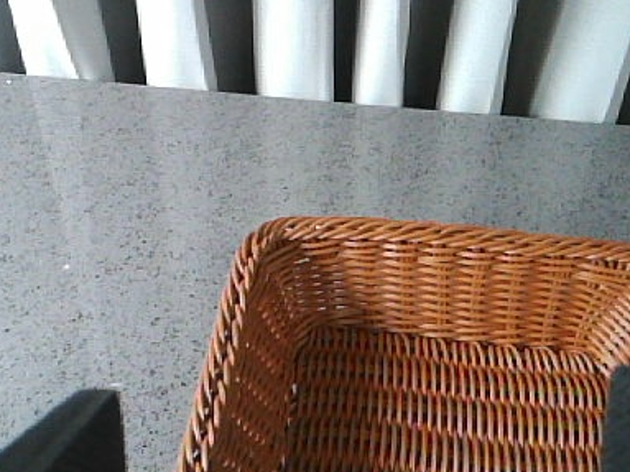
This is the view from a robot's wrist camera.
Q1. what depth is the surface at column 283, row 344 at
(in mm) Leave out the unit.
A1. 446

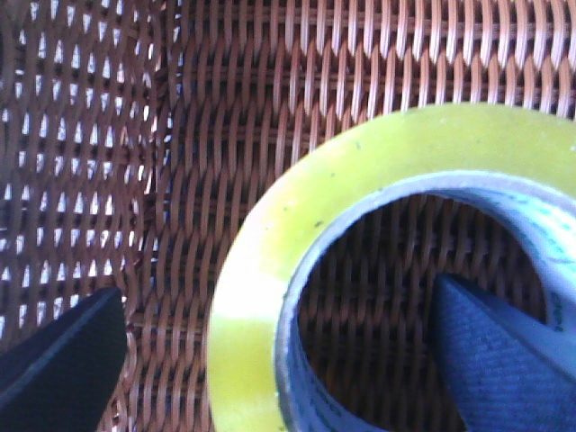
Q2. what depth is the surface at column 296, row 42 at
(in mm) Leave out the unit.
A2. 162

